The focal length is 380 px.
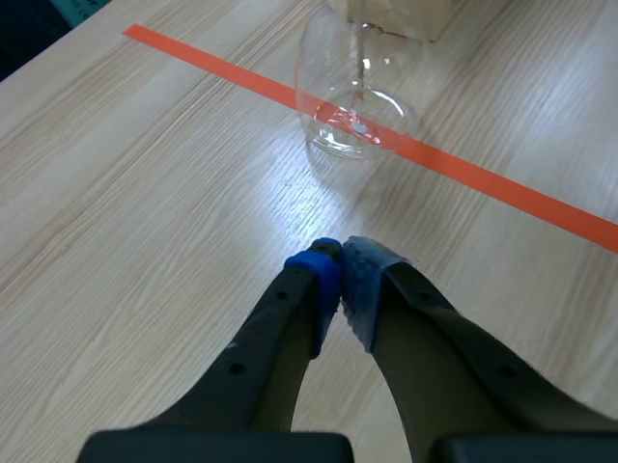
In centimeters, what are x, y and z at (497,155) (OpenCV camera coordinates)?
(13.7, -6.2, 27.8)

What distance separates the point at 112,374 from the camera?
0.235 metres

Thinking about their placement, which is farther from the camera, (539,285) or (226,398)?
(539,285)

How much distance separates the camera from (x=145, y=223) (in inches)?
11.19

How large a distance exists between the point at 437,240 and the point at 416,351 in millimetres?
178

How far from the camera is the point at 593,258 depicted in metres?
0.236

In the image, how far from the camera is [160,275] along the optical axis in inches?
10.35

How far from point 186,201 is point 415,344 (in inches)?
9.50

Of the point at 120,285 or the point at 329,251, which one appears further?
the point at 120,285

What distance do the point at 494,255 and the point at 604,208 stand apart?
8.3 centimetres

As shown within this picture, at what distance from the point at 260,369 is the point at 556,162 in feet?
0.935

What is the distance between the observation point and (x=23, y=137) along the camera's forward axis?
344 mm

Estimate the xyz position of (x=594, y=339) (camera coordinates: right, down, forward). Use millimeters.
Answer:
(161, 57, 215)

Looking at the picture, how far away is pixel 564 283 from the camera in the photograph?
0.757 feet

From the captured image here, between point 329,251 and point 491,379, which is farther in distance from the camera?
point 329,251

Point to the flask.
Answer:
(359, 87)

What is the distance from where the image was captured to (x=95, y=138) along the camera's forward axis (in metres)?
0.333

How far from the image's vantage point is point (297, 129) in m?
0.310
